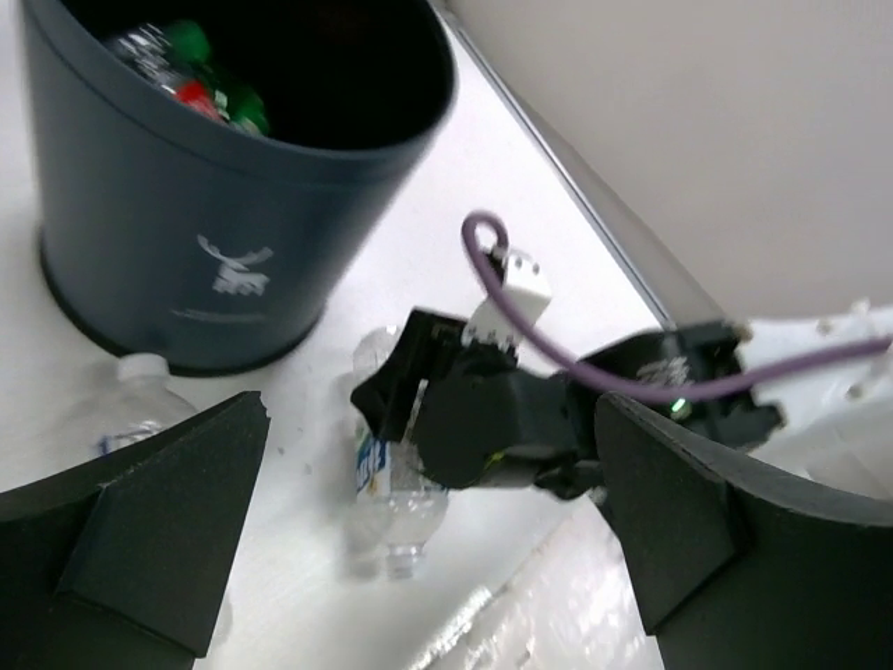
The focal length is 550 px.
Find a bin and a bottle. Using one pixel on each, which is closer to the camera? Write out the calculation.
Bin: pixel (200, 240), depth: about 28.5 cm
Bottle: pixel (408, 505), depth: about 40.7 cm
Compare the depths: 28.5 < 40.7
Closer: bin
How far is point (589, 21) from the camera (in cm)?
78.8
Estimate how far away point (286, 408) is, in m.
0.459
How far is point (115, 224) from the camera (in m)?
0.291
